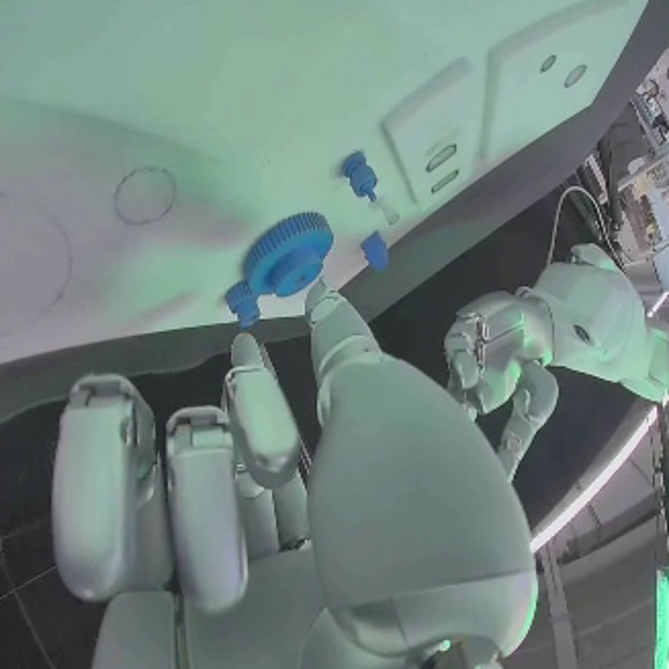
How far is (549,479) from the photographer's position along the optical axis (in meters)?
0.977

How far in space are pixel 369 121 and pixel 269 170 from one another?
51 mm

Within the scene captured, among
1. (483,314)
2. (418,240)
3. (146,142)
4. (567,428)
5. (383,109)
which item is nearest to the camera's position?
(146,142)

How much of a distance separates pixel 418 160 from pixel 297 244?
0.084 metres

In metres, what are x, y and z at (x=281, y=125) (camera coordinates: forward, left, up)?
(0.096, 0.020, 0.065)

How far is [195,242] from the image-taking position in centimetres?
12.3

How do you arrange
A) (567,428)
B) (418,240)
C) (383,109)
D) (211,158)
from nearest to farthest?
(211,158)
(383,109)
(418,240)
(567,428)

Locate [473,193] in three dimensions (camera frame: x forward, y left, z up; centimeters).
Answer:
(28.3, -15.7, 13.3)

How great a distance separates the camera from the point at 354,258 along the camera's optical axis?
0.905 feet

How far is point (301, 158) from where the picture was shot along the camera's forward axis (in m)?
0.120

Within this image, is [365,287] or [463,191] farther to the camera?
[365,287]

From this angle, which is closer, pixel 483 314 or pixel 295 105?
pixel 295 105

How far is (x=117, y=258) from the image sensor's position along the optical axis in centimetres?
9.5

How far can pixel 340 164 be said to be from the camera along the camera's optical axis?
0.454 ft

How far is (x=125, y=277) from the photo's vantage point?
0.351 ft

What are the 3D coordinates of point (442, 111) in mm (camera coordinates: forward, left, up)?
(125, -57, 96)

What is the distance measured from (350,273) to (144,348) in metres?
0.215

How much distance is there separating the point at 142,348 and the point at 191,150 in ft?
0.452

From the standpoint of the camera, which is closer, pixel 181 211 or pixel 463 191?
pixel 181 211

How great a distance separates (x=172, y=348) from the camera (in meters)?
0.203

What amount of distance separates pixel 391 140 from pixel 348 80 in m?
0.044

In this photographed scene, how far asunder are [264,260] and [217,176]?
0.057 metres

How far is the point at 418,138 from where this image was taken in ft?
0.444
